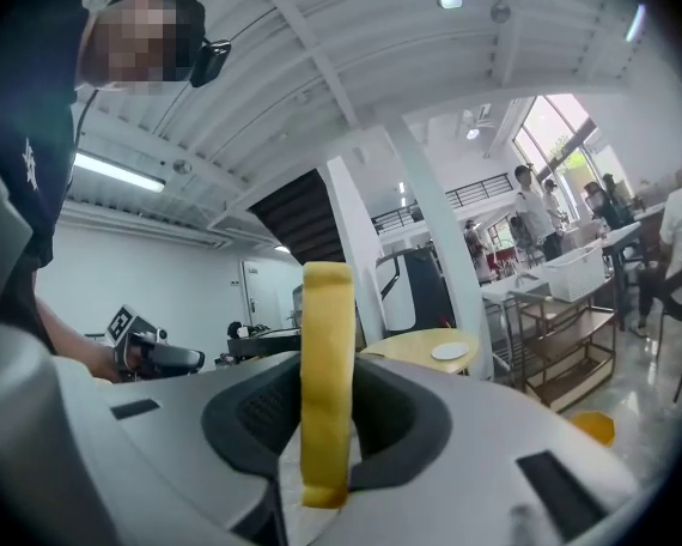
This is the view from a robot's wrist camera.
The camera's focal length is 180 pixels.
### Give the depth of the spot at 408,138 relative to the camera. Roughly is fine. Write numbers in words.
five feet

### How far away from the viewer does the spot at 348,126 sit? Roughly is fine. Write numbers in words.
five feet

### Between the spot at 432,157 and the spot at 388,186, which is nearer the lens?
the spot at 432,157

